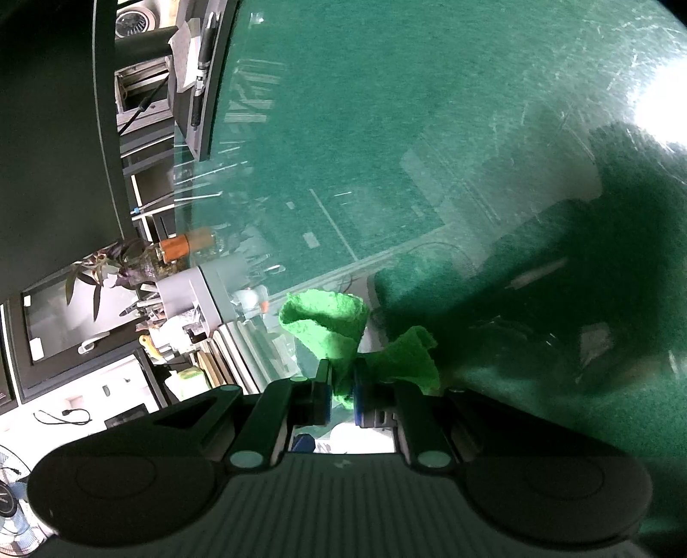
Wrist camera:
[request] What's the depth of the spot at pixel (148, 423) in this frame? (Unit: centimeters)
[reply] 6.4
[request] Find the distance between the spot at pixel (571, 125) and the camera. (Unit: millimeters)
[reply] 72
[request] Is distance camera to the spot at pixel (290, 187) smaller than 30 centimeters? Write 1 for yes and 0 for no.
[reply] 1
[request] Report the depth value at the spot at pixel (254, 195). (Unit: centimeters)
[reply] 26.8
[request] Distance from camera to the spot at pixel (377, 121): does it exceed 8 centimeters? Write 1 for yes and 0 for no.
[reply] 1
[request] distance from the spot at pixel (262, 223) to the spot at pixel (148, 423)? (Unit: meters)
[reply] 0.233
